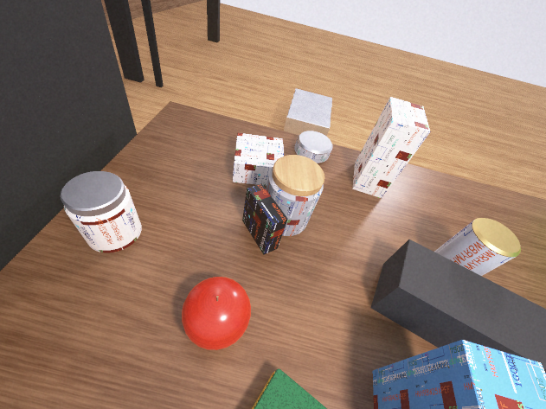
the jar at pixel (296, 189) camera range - 36 cm
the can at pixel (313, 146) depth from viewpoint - 58 cm
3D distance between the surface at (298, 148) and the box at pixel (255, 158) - 14 cm
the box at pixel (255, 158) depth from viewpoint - 49 cm
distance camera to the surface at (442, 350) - 23 cm
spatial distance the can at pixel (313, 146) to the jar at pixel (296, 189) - 25 cm
